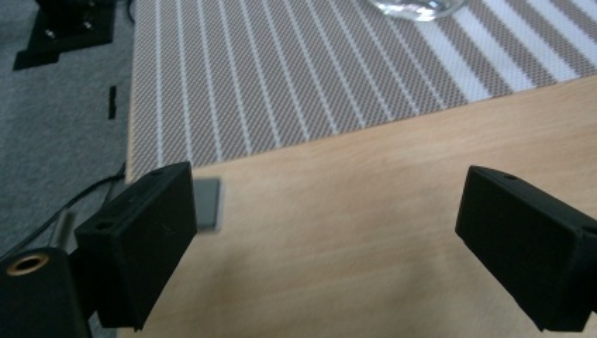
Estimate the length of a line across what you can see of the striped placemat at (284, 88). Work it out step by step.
Real size: about 19.4 cm
Edge pixels: (133, 88), (532, 88)
Size in the image = 532 - 133 = 399 px
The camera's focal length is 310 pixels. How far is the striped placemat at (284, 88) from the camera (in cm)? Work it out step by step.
Distance = focal length * real size / size in the image = 310 * 19.4 / 399 = 15.1 cm
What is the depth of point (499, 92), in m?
0.141
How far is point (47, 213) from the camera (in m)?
0.787
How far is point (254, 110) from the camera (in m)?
0.143
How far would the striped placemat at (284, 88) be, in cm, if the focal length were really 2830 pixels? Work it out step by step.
Distance = focal length * real size / size in the image = 2830 * 19.4 / 399 = 137.6 cm
